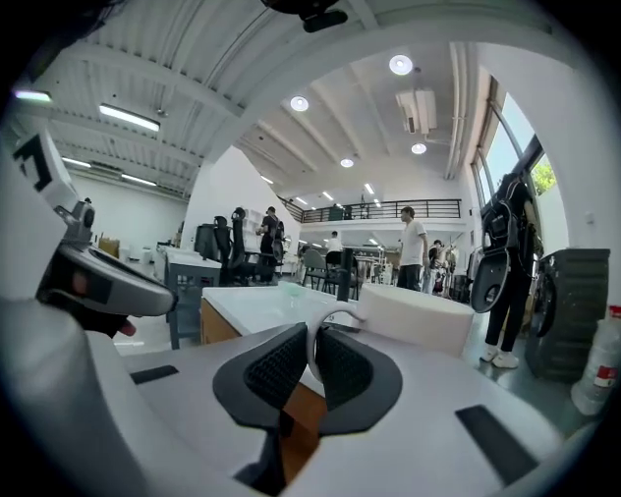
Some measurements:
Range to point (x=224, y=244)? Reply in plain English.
In camera coordinates, point (x=224, y=244) has a depth of 196 cm.
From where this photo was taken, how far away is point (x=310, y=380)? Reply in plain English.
Along the camera's viewing axis, point (x=310, y=380) is 14 cm out.
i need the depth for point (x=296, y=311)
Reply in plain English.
Point (x=296, y=311) has a depth from the camera of 40 cm.
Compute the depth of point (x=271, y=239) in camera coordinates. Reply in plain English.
From where the picture was taken, point (x=271, y=239) is about 293 cm away.
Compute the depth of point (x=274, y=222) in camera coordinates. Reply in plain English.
Along the camera's viewing axis, point (x=274, y=222) is 295 cm out.
